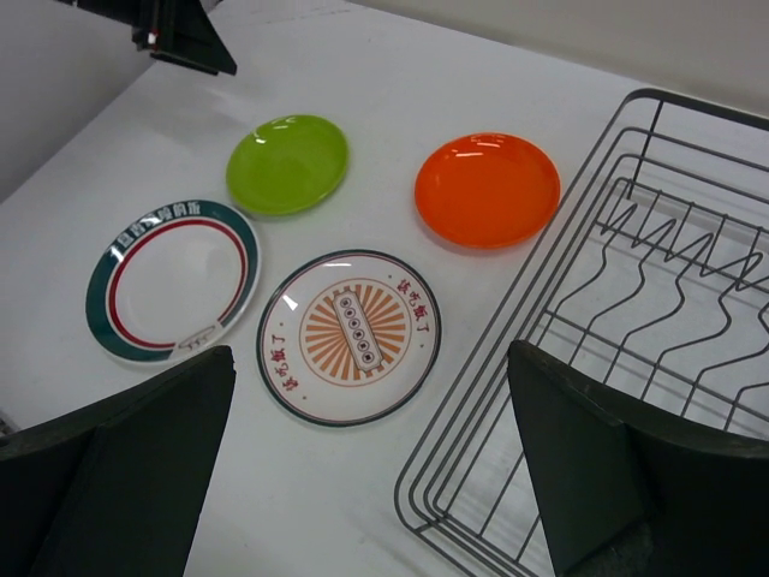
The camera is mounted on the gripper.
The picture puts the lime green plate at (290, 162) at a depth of 57.5 centimetres.
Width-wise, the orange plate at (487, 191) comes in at 14.8 centimetres.
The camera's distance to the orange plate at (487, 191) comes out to 51.2 centimetres.
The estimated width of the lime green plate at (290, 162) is 14.9 centimetres.
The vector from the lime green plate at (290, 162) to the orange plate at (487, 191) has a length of 23.9 centimetres.
